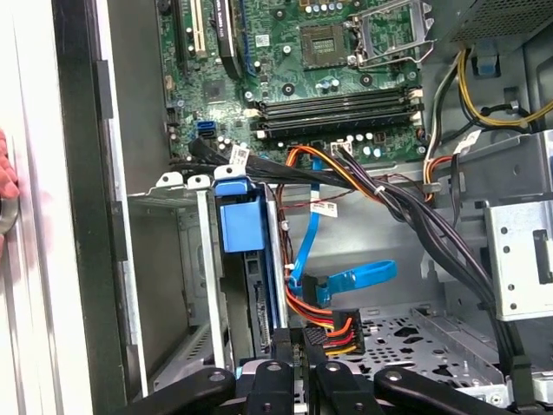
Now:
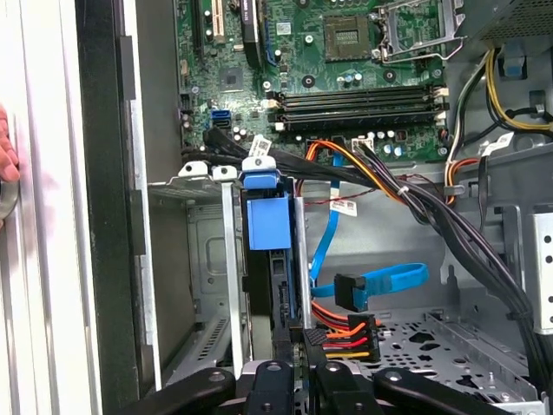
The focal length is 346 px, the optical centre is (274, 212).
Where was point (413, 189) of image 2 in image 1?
[389, 188]
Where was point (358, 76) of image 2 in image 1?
[336, 82]
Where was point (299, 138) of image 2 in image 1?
[281, 144]
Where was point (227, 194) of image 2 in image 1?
[202, 201]
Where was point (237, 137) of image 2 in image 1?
[222, 146]
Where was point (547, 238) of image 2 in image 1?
[503, 229]
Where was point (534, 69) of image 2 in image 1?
[507, 67]
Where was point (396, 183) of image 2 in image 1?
[372, 183]
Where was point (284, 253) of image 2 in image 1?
[258, 254]
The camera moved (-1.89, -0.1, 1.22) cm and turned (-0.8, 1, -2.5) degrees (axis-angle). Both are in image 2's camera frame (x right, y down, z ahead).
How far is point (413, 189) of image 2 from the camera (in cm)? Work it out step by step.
Same point in image 1: (389, 188)
Lens distortion: small
Corrected for the turn = (389, 188) rotated by (0.8, -1, 2.5) degrees = (383, 188)
Parallax in x = 383 - 413 = -30 px
Pixels from centre = 383 - 274 = 109 px
Depth = (focal length · move right - pixels from centre · move ahead) / parallax = (346 · (-1.89) - 109 · 1.22) / (-30) = (-653.94 - 132.98) / (-30) = -786.92 / (-30) = 26.2 cm
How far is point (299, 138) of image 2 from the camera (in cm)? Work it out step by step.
Same point in image 1: (281, 144)
Lens distortion: small
Corrected for the turn = (281, 144) rotated by (0.8, -1, 2.5) degrees = (278, 139)
Parallax in x = 278 - 299 = -21 px
Pixels from centre = 278 - 274 = 4 px
Depth = (focal length · move right - pixels from centre · move ahead) / parallax = (346 · (-1.89) - 4 · 1.22) / (-21) = (-653.94 - 4.88) / (-21) = -658.82 / (-21) = 31.4 cm
